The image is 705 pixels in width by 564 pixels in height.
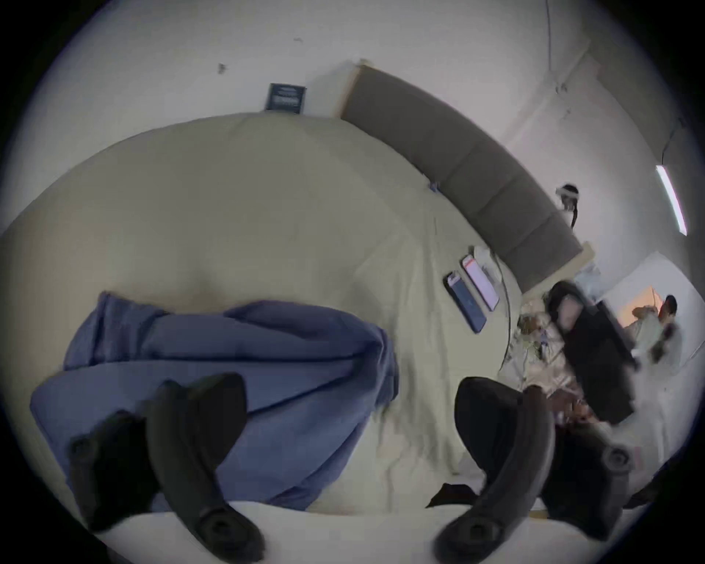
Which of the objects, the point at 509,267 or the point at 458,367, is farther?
the point at 509,267

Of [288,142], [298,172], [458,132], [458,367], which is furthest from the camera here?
[458,132]

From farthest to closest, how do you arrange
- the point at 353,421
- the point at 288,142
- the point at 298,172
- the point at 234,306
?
the point at 288,142 > the point at 298,172 > the point at 234,306 > the point at 353,421

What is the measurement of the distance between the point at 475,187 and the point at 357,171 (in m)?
0.40

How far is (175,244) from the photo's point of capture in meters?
0.21

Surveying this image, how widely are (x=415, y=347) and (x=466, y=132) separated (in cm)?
68.3

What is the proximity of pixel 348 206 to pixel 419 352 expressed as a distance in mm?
292

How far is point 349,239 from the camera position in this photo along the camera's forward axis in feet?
1.13

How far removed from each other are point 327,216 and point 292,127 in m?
0.41

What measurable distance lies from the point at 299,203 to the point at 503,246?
2.076ft

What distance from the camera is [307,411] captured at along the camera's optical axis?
6.66 inches

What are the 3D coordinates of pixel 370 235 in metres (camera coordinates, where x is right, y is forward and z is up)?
(0.032, 0.373, 0.087)

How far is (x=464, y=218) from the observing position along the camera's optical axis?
0.57 m

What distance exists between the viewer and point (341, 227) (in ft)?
1.16

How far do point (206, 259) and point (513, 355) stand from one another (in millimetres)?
813

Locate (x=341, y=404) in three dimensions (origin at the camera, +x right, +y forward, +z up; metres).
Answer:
(-0.011, 0.185, -0.121)

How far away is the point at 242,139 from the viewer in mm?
384

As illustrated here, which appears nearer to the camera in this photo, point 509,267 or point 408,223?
point 408,223

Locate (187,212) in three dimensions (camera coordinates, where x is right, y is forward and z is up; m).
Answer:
(-0.254, 0.242, 0.109)

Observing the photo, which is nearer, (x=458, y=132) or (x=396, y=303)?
(x=396, y=303)

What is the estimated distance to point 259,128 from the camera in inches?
17.24

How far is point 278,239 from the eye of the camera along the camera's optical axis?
287 millimetres

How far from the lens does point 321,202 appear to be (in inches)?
14.37
